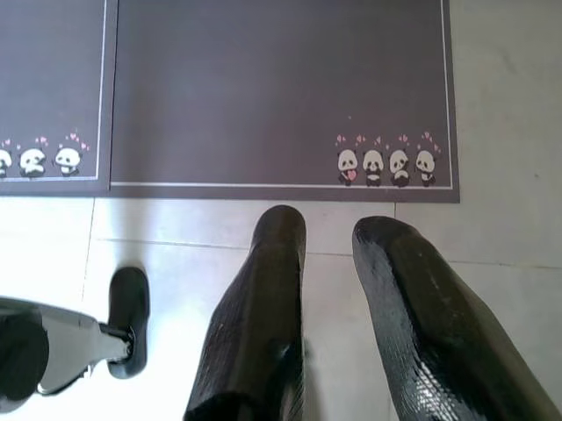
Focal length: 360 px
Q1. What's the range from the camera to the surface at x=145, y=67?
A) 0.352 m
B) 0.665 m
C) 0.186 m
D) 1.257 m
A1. B) 0.665 m

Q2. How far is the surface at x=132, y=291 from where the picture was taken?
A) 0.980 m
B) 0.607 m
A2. B) 0.607 m

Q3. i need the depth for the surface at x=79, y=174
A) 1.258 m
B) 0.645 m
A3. B) 0.645 m

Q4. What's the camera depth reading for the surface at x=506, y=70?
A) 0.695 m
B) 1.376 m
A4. A) 0.695 m

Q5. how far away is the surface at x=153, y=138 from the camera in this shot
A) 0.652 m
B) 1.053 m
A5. A) 0.652 m

